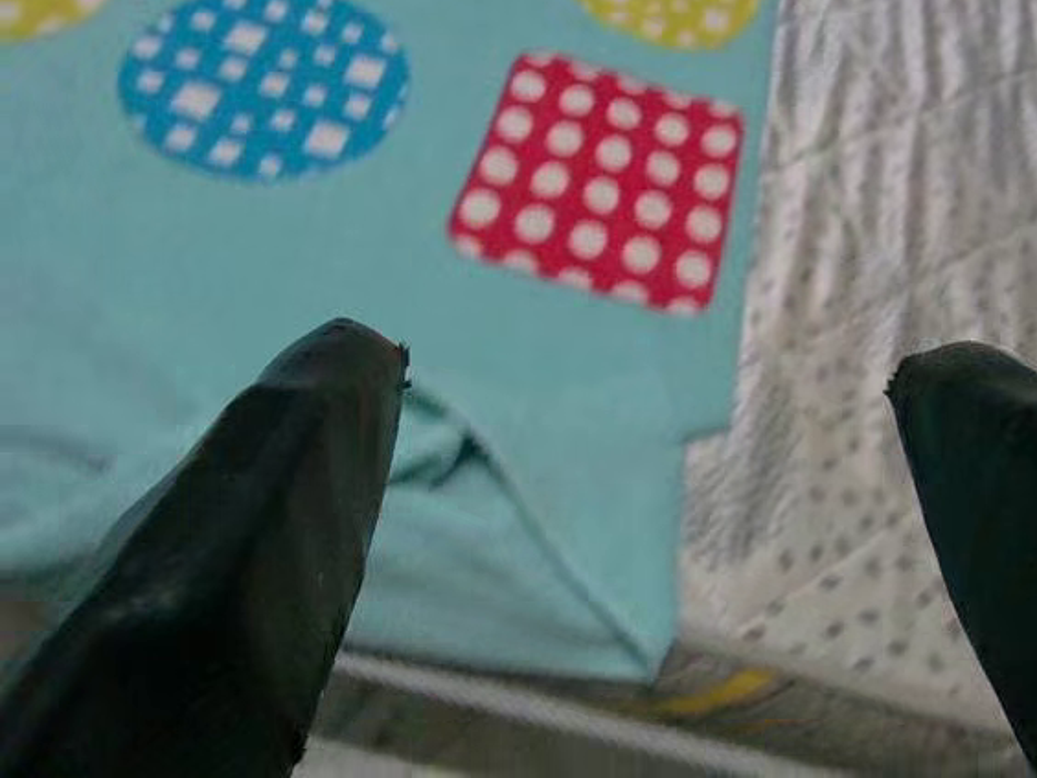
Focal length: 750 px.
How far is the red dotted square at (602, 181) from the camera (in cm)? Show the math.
Real size ≈ 13.2 cm
Edges: (482, 147), (726, 217)
Apparent size = √((726 − 482)² + (217 − 147)²) = 254 px
Distance = focal length × real size ÷ apparent size = 750 × 13.2 ÷ 254 = 39.0 cm
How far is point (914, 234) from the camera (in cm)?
42.0
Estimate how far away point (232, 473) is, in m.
0.063
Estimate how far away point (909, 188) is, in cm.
43.6
